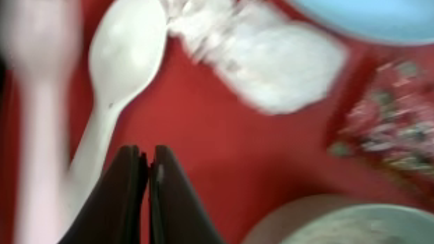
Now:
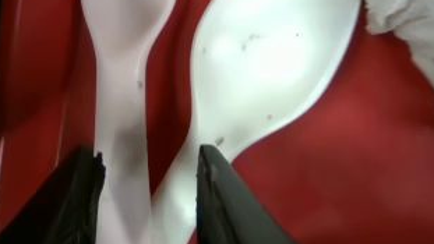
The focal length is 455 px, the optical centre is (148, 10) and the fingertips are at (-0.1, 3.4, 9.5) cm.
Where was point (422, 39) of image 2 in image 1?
[213, 61]
